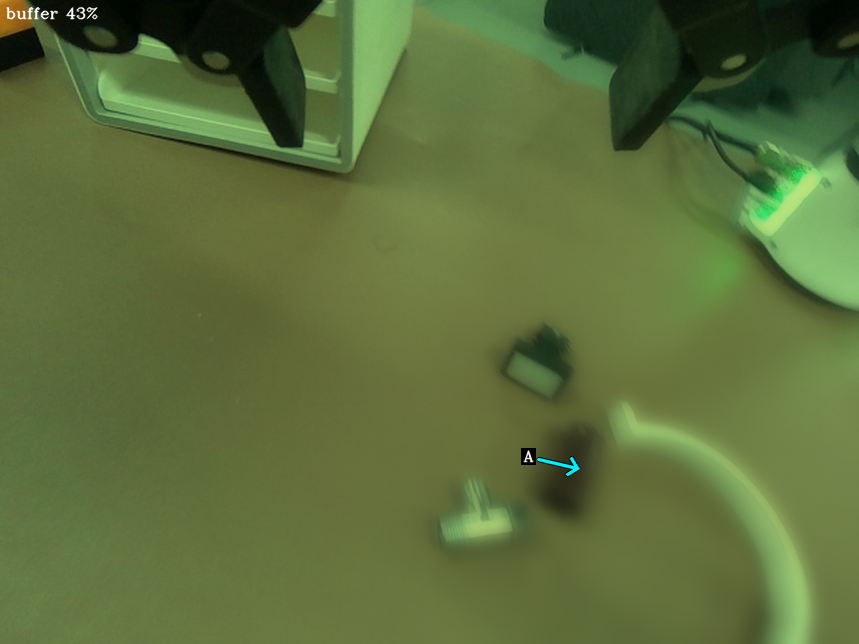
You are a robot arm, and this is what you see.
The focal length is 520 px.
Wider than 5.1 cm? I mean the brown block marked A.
No.
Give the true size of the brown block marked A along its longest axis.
6.5 cm.
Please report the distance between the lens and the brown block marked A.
34.8 cm, roughly.
